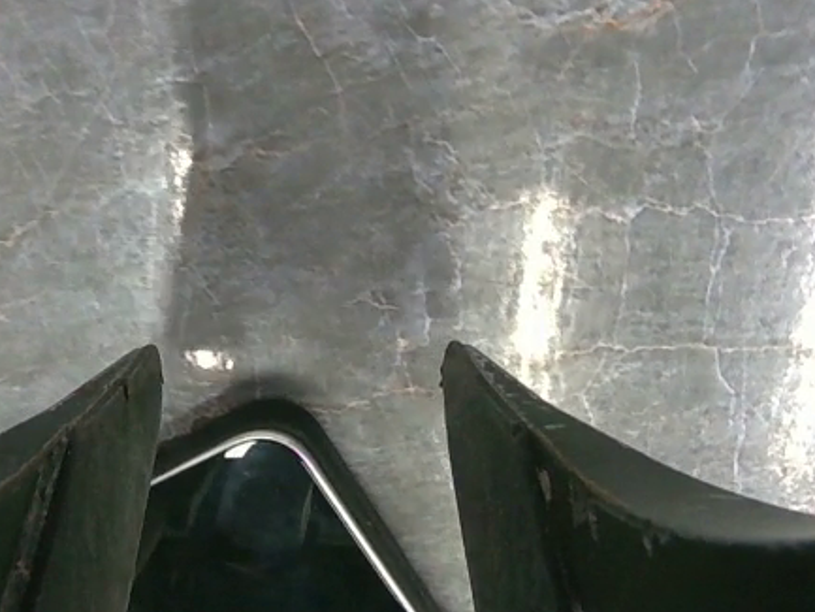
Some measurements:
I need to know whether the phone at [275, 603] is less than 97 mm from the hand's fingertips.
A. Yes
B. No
A.
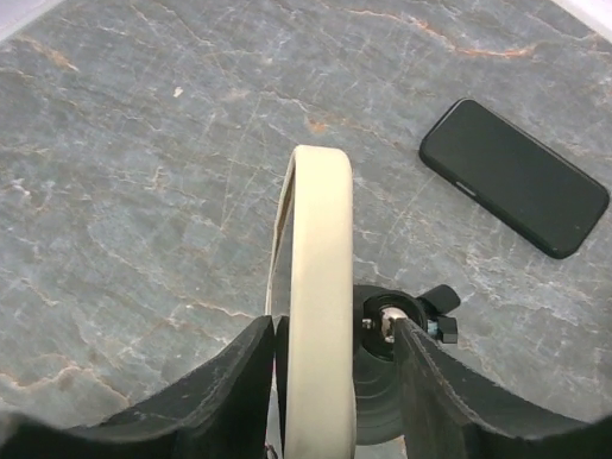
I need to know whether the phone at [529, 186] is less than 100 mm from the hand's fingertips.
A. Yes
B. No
B.
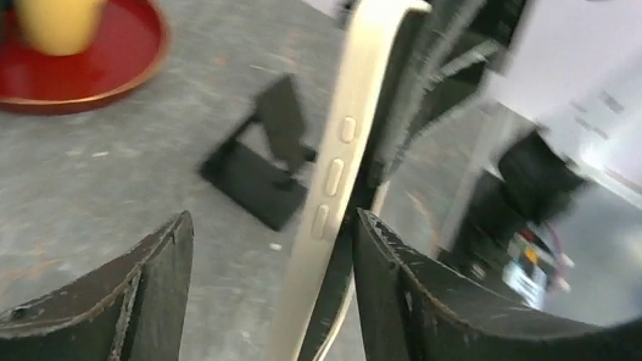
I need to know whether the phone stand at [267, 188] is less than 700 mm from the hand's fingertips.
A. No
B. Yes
B.
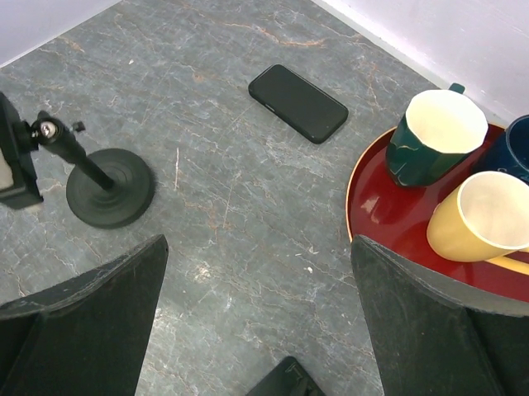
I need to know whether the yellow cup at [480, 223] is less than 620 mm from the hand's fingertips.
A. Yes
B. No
A.
